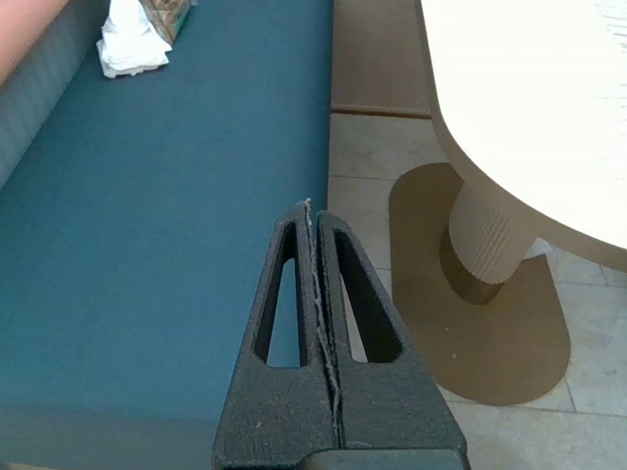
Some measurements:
sensor-to-point at (x=583, y=212) distance:
13.9 in
the point at (x=583, y=212) ↔ the point at (x=452, y=304) distance:
32.5 in
camera distance the point at (x=198, y=143) minus the point at (x=610, y=37):
12.3 in
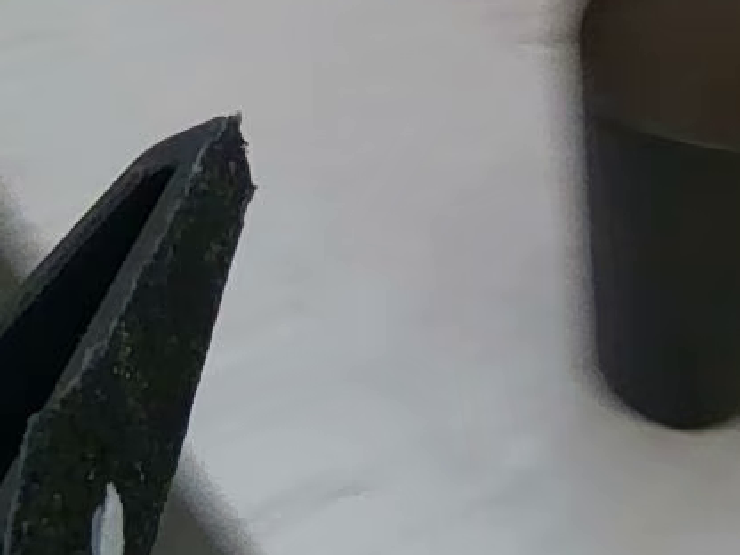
sensor-to-point at (x=338, y=287) distance:
14.8 in
the point at (x=45, y=11) ↔ the point at (x=338, y=287) distance:
8.1 in
camera distance the point at (x=436, y=516) minus the point at (x=68, y=461):
9.0 in
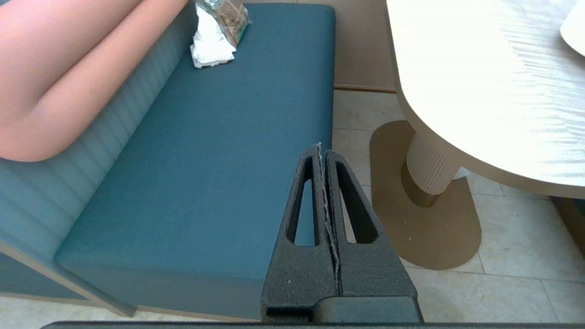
sensor-to-point at (x=150, y=59) distance:
34.0 in
the point at (x=211, y=76) ↔ the point at (x=545, y=107) distance:
33.8 in
camera distance the point at (x=211, y=76) minus the point at (x=248, y=276):
15.9 in
